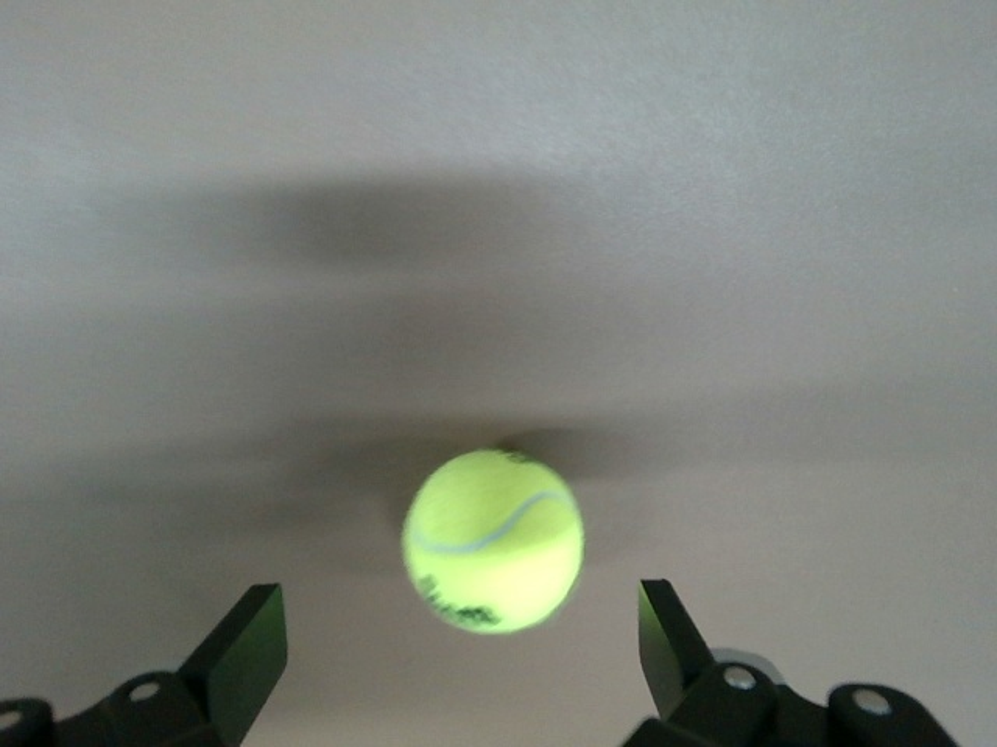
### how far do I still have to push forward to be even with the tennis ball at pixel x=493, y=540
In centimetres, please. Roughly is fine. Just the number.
4

